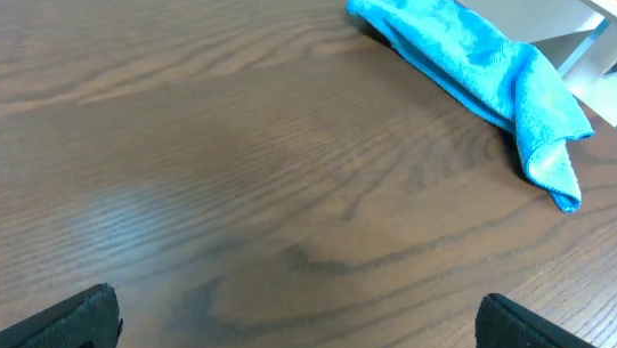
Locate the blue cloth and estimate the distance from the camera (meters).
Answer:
(481, 65), 0.382 meters

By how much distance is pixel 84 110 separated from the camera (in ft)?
0.939

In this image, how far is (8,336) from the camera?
62mm

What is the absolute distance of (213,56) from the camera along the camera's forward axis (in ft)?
1.171

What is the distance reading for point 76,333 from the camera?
0.075m

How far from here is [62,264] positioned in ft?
0.702

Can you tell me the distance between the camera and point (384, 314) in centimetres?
23.8

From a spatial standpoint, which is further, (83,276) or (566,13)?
(566,13)

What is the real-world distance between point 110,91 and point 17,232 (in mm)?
135

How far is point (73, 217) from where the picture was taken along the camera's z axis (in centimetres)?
23.2

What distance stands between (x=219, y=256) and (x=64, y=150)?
0.461 feet

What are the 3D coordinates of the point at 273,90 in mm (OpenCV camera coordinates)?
(-33, -77, 345)

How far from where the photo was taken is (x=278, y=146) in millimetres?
305

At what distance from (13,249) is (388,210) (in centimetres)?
25.2

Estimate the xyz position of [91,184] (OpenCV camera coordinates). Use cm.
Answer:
(-15.0, 0.7, 24.9)

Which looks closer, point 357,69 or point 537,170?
point 537,170

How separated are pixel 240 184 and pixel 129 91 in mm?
130
